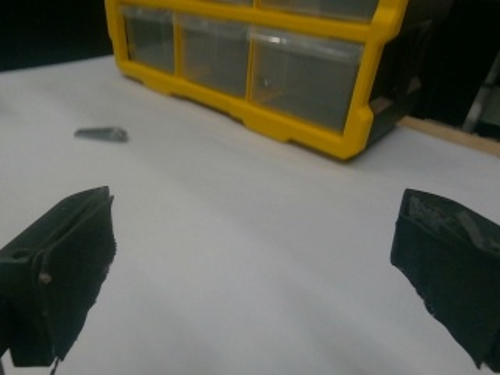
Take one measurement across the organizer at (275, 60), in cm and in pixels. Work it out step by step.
Actual size: about 35.0 cm
Opposite edges: (136, 79), (410, 79)
Size in the image = 410 - 136 = 274 px
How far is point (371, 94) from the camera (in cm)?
29.3
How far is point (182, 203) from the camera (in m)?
0.264
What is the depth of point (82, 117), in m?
0.398
